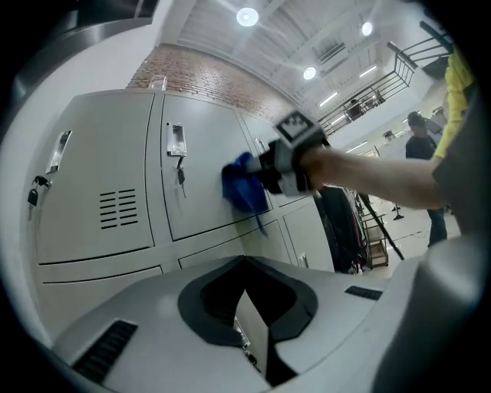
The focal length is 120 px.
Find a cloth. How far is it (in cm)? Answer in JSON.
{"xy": [242, 190], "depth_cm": 25.1}
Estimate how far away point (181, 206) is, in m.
0.193
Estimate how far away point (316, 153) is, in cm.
17.9
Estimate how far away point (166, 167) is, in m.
0.198
